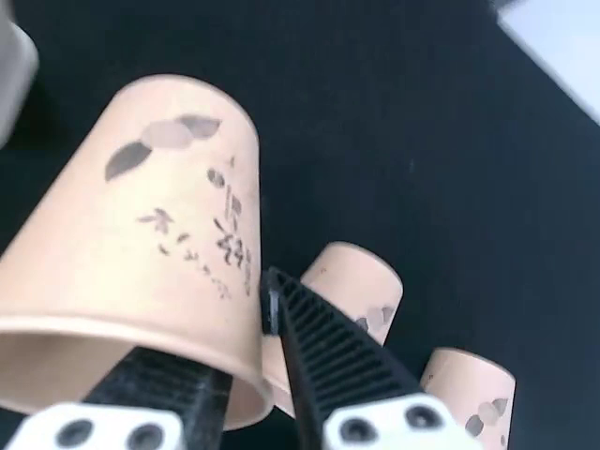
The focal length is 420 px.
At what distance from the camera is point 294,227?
0.894 feet

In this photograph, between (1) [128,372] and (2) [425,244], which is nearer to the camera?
(1) [128,372]

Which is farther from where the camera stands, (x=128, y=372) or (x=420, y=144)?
(x=420, y=144)

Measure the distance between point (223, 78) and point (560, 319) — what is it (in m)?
0.329

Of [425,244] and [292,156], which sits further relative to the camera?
[425,244]

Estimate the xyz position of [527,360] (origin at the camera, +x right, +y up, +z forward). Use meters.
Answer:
(0.185, -0.112, 0.338)

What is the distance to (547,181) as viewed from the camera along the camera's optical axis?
367 millimetres

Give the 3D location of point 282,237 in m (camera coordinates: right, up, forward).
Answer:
(-0.007, -0.011, 0.268)

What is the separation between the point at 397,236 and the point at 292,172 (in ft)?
0.296

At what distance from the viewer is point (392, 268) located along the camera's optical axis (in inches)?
11.72

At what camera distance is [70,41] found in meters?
0.232

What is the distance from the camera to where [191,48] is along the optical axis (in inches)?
10.24

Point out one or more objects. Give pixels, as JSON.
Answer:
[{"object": "paper cup", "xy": [142, 235]}]

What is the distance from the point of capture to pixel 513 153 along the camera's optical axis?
0.354 m

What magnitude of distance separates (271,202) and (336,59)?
115 millimetres

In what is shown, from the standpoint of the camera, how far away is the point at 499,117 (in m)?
0.351

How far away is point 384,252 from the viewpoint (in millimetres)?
297

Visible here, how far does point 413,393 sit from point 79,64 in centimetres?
23.6
